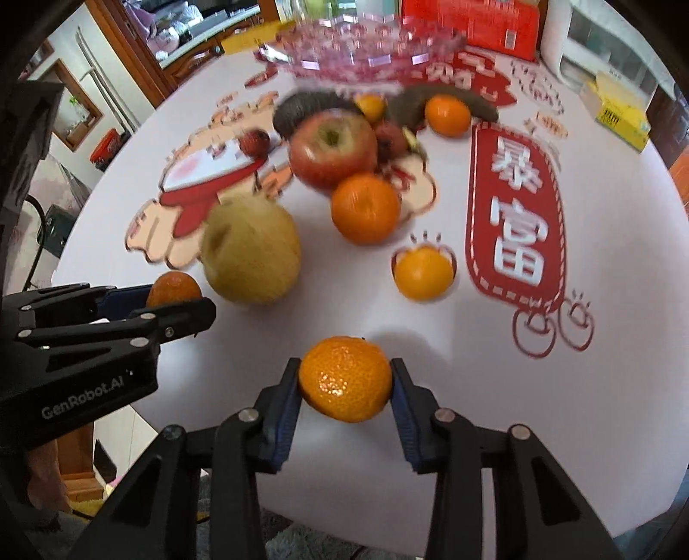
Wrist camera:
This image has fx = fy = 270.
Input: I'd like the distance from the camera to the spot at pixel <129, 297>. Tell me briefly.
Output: Along the camera's viewing axis, the spot at pixel <129, 297> is 0.121 m out.
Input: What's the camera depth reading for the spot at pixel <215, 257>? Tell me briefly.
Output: The camera sees the spot at pixel <215, 257> at a depth of 0.136 m.
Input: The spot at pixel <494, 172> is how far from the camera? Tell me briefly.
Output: The estimated depth of the spot at pixel <494, 172> from the camera is 0.188 m.
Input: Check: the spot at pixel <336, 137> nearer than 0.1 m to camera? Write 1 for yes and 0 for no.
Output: 0
